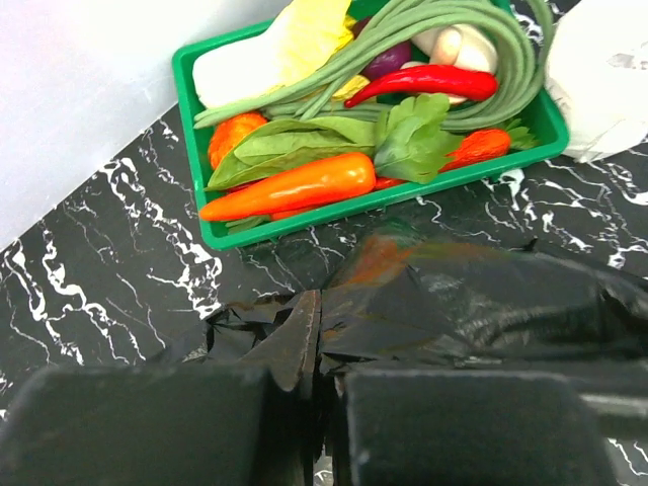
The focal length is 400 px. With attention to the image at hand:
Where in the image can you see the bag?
(466, 304)

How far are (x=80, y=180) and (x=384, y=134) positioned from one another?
1.262ft

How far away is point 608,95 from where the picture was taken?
0.348 metres

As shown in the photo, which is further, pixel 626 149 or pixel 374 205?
pixel 626 149

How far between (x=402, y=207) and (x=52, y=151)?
0.399 meters

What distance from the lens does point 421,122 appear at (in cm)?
38.1

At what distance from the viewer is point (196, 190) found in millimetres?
407

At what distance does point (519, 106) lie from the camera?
0.383 meters

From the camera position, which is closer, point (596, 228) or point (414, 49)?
point (596, 228)

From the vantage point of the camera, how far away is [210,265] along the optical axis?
455 millimetres

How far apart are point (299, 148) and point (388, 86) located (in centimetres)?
11.2

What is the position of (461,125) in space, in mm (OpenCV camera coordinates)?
(138, -124, 399)

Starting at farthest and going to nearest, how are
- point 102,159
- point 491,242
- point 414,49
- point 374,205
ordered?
point 102,159 > point 414,49 > point 491,242 > point 374,205

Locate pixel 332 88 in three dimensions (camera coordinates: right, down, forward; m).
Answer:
(0.007, -0.165, 0.410)

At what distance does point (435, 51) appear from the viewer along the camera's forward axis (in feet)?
1.336

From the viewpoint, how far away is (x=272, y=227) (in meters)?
0.391

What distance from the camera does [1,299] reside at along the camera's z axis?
0.477m

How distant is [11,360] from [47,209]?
186 millimetres
